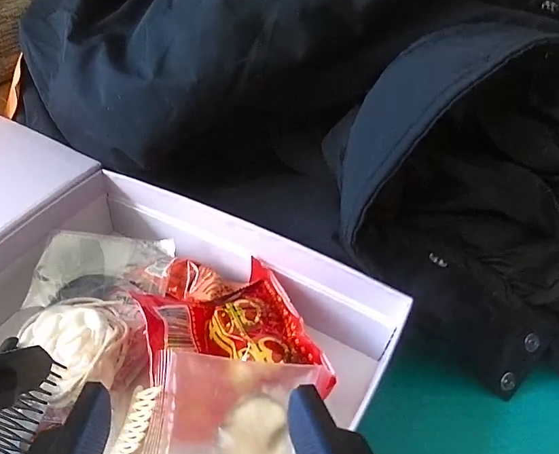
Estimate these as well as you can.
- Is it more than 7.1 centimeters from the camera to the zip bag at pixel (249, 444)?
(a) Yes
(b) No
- a
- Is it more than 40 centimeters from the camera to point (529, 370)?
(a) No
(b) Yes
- a
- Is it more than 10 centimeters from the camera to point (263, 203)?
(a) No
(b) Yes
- b
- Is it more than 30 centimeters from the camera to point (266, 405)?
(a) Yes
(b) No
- b
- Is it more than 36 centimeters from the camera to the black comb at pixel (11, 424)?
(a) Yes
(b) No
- b
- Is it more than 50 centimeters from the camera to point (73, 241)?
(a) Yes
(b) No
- b
